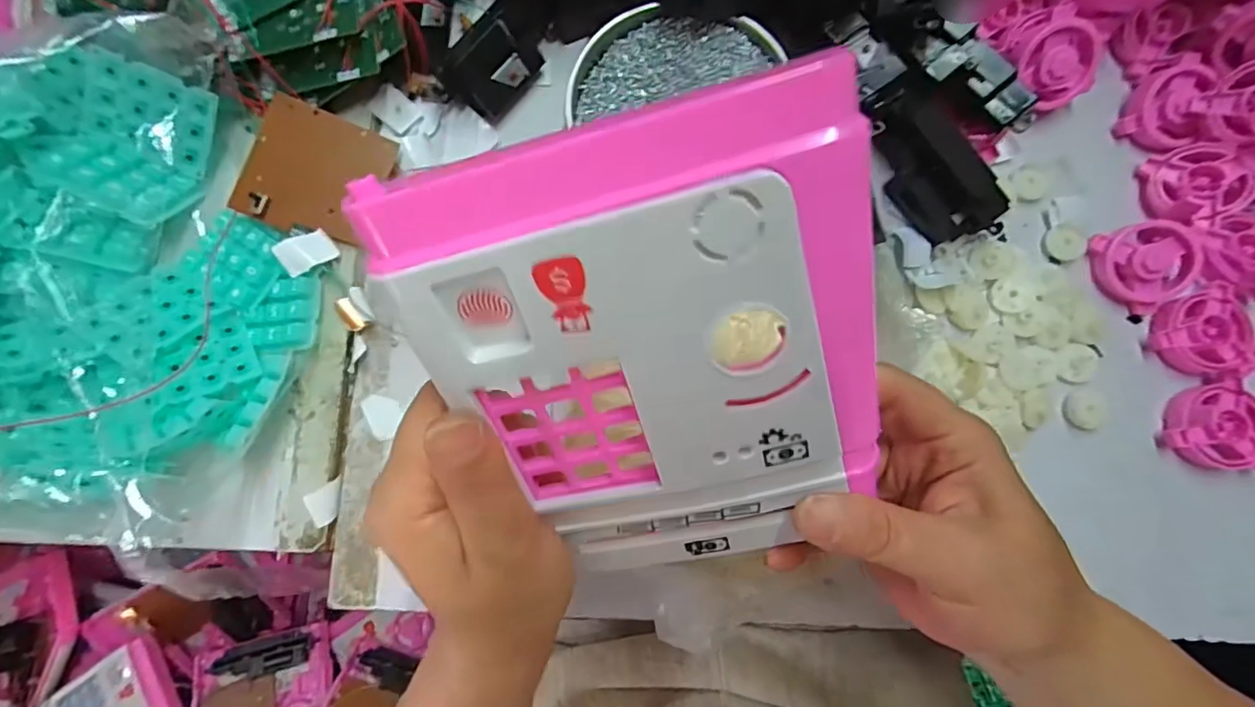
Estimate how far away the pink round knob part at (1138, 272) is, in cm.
32.6
